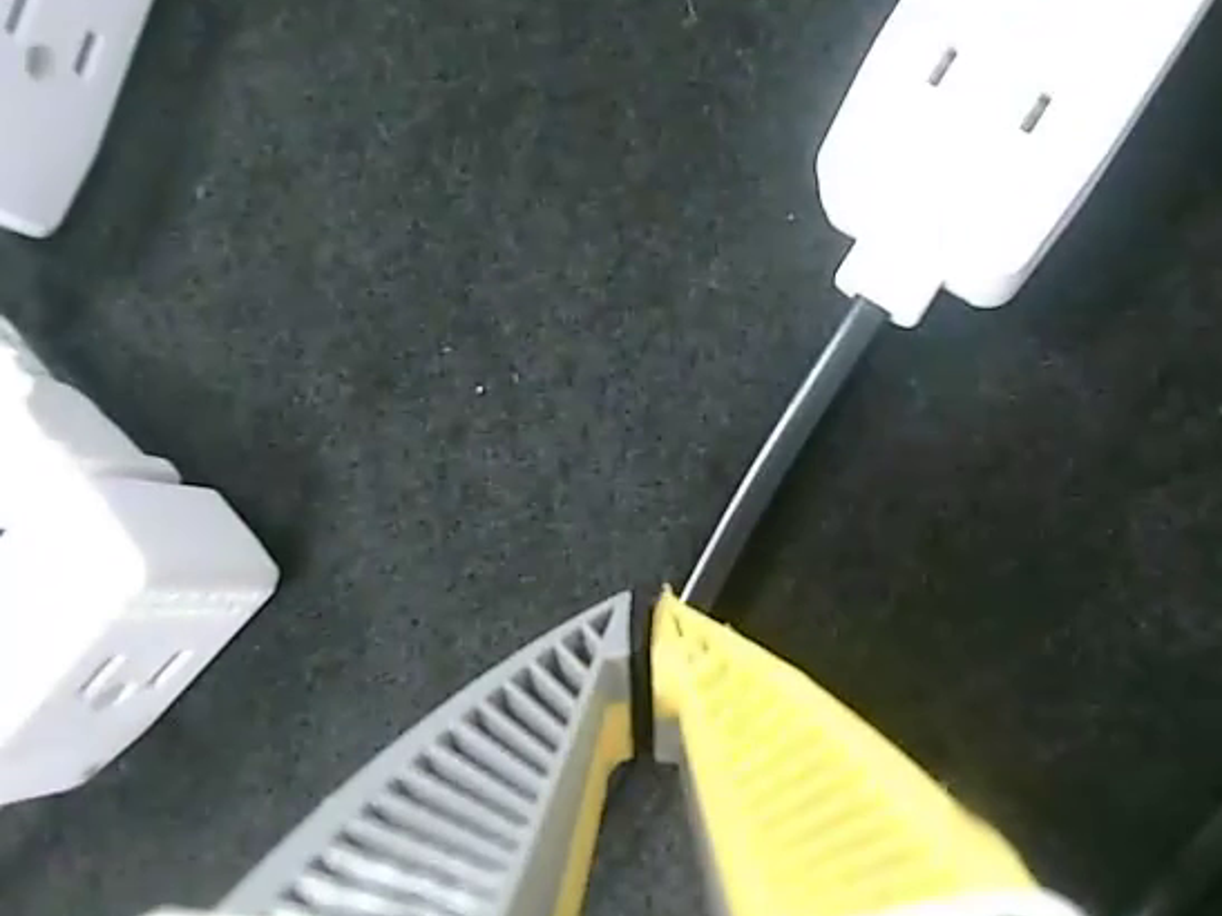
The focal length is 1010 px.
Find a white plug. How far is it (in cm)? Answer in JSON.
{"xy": [1019, 56], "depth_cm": 11.2}
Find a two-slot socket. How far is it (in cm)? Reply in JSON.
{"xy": [23, 5], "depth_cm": 15.0}
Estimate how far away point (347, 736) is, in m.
0.152
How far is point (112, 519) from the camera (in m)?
0.134
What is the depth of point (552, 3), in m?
0.155
